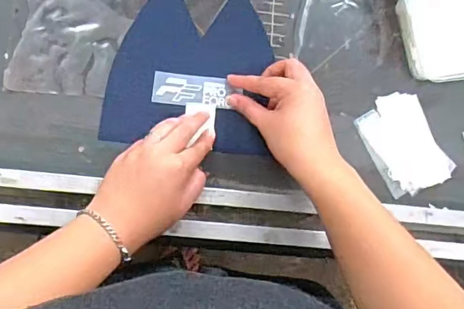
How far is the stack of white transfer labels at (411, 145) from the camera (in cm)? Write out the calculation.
Edges: (377, 96), (428, 188)
Real size: about 11.5 cm
Apparent size = sqrt((428 - 377)^2 + (188 - 96)^2) = 105 px
Focal length: about 460 px
Distance = focal length * real size / apparent size = 460 * 11.5 / 105 = 50.4 cm
